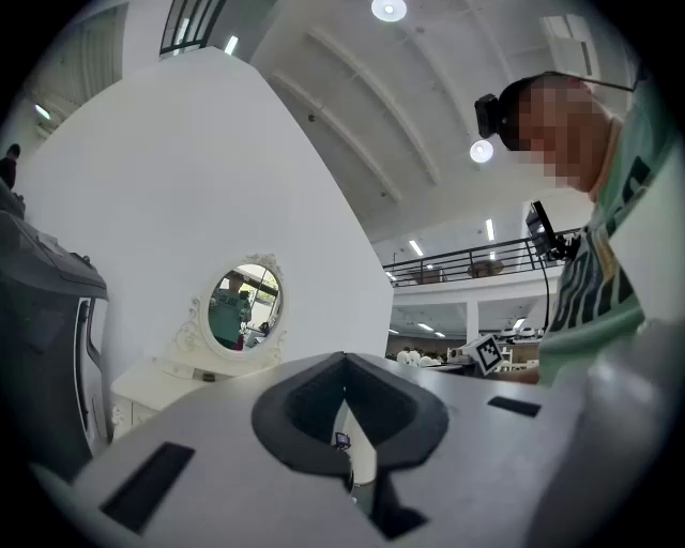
Give the depth of the spot at (336,138) relative to the camera. Round it.

4.4 m.

Taking depth into account, what's the distance between the spot at (404,226) and the spot at (336,138)? Round it.

3.8 m.

which one is more distant the spot at (366,163) or the spot at (321,263)

The spot at (366,163).

How far away from the viewer does the spot at (404,226) sit? Round it.

5.6 m.

From this vantage point, how far off is the spot at (287,361)? Round it.

1.0 m.

Which is the far one, the spot at (451,304) or the spot at (333,196)?

The spot at (451,304).

How far would I have to move to get from the spot at (366,163) to the spot at (333,196) in a straight line? Round it.

4.3 m.

